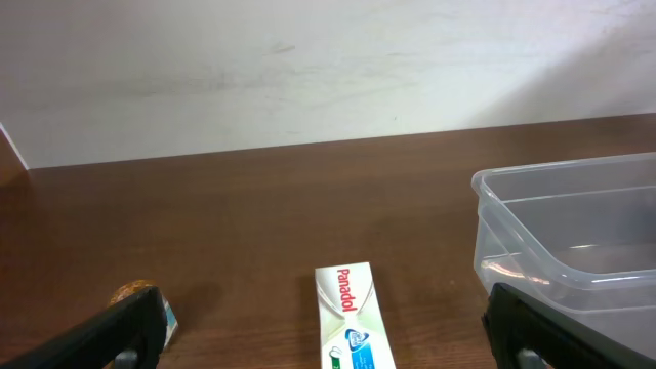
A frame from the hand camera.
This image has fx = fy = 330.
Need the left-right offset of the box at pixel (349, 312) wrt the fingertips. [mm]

Right by 16 millimeters.

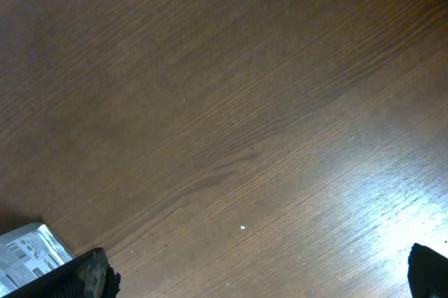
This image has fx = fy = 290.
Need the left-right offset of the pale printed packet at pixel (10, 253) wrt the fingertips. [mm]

Left by 216 millimeters.

